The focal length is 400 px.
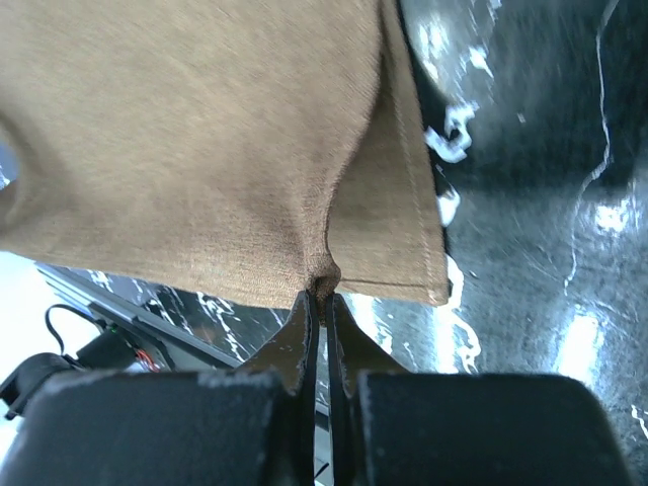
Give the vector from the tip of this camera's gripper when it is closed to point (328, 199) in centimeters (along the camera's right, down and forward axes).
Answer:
(0.2, -4.2, 4.3)

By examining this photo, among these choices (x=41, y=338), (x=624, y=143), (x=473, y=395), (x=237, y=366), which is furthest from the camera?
(x=41, y=338)

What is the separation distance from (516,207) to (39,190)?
1.349 ft

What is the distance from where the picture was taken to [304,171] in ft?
0.644

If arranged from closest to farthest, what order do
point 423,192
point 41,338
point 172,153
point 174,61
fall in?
point 423,192 → point 174,61 → point 172,153 → point 41,338

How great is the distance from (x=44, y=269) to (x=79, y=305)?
10.0 centimetres

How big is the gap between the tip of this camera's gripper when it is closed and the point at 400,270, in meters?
0.059

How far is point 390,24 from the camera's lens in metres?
0.136

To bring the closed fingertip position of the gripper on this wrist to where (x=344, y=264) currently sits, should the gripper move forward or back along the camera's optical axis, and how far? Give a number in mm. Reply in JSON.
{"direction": "forward", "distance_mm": 64}

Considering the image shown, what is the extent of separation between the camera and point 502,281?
0.167 metres

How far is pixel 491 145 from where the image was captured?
0.458ft

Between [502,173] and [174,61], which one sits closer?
[502,173]

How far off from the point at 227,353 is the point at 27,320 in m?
0.570

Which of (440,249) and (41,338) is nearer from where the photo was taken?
(440,249)

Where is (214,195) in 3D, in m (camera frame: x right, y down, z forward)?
(-0.072, -0.032, 0.250)

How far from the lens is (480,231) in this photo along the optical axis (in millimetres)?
161

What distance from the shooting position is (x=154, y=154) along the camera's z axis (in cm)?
26.4

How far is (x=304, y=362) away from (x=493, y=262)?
4.37 inches

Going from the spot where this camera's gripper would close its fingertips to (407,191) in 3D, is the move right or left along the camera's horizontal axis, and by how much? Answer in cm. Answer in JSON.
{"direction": "right", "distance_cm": 3.6}

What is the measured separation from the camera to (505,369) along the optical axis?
0.631 feet

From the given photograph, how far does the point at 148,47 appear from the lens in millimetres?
207

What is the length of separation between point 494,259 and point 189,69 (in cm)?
17.2

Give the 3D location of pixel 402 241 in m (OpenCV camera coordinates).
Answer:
(0.035, -0.003, 0.185)

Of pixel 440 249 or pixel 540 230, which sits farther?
pixel 440 249

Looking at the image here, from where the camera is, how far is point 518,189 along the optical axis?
0.142 metres

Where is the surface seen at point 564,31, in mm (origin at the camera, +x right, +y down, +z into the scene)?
(67, -61, 111)

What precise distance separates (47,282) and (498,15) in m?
0.879
